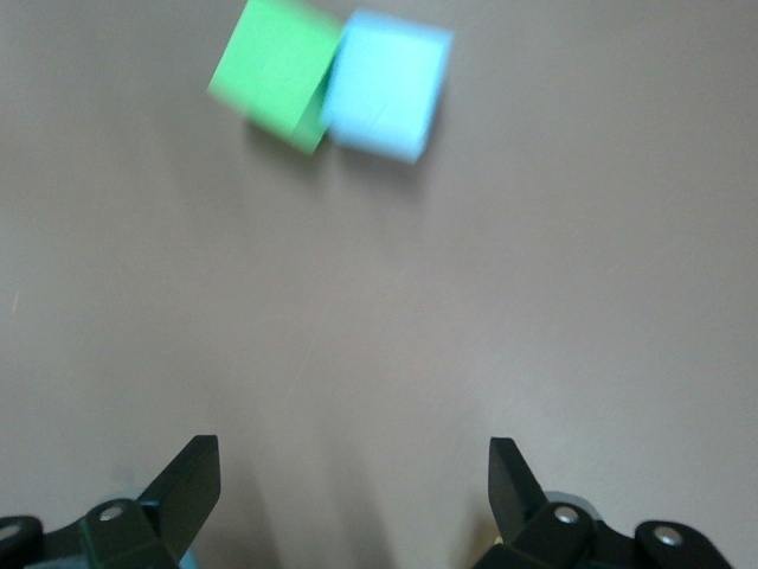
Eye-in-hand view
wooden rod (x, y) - not found
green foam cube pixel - (275, 71)
